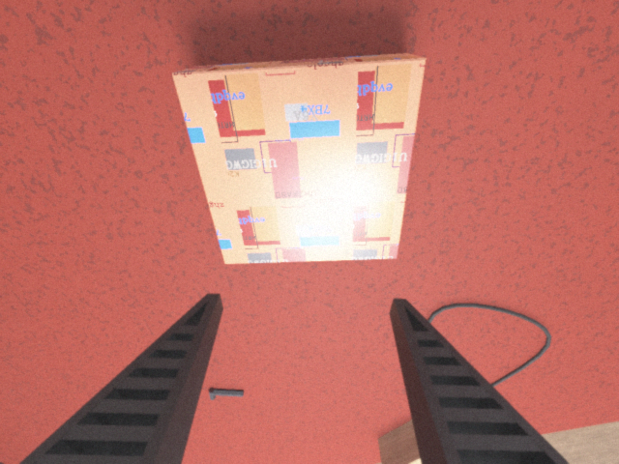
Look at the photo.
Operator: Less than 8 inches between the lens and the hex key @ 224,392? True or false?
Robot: False
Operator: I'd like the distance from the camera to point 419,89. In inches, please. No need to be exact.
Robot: The camera is 6 inches from point 419,89.
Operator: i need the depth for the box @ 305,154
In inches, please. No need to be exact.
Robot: The depth is 6 inches.
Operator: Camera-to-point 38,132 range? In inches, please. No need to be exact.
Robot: I'd say 8 inches.
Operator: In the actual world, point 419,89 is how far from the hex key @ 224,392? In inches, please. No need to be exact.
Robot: Roughly 15 inches.
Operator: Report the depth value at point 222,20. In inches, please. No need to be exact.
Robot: Around 6 inches.
